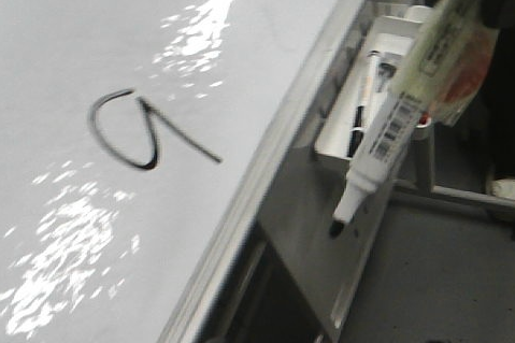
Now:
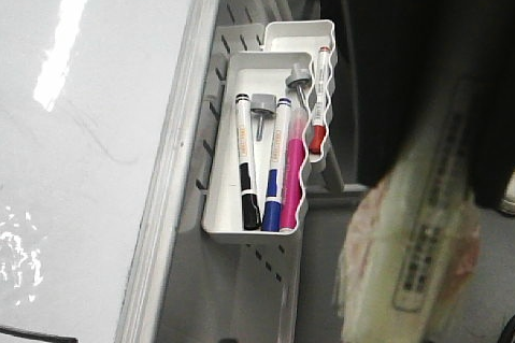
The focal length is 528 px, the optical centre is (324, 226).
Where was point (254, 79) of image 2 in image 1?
[388, 42]
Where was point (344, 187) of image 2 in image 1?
[434, 188]
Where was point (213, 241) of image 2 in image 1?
[318, 164]
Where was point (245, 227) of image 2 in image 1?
[348, 155]
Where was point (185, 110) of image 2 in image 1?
[337, 25]
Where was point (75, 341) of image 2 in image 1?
[220, 161]
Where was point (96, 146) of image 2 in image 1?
[268, 30]
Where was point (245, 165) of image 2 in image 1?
[362, 107]
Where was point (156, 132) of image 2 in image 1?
[311, 35]
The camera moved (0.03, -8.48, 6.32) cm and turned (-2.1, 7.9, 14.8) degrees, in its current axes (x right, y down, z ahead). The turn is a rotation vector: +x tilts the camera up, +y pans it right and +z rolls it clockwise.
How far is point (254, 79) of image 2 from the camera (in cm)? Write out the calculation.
Match in image 1: (388, 42)
Lens distortion: small
Without the rotation = (388, 42) rotated by (2.1, -7.9, -14.8) degrees = (264, 19)
Disparity in y = 19 - 79 = -60 px
Pixels from centre = 19 - 226 = -207 px
Depth = (focal length · move down - pixels from centre · move ahead) / disparity = (528 · (-8.48) - (-207) · 6.32) / (-60) = (-4477.44 - (-1308.24)) / (-60) = -3169.2 / (-60) = 52.8 cm
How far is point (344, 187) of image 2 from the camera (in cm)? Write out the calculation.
Match in image 1: (434, 188)
Lens distortion: small
Without the rotation = (434, 188) rotated by (2.1, -7.9, -14.8) degrees = (345, 152)
Disparity in y = 152 - 187 = -35 px
Pixels from centre = 152 - 226 = -74 px
Depth = (focal length · move down - pixels from centre · move ahead) / disparity = (528 · (-8.48) - (-74) · 6.32) / (-35) = (-4477.44 - (-467.68)) / (-35) = -4009.76 / (-35) = 114.6 cm
